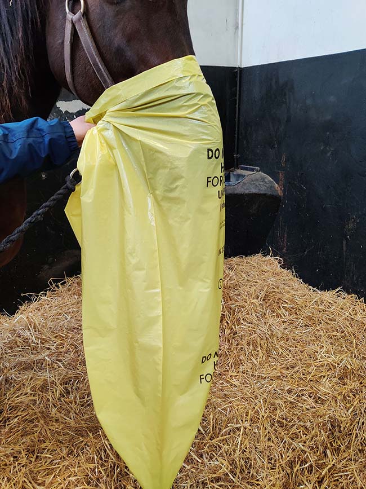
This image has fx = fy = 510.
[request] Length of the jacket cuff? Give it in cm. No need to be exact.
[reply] 10
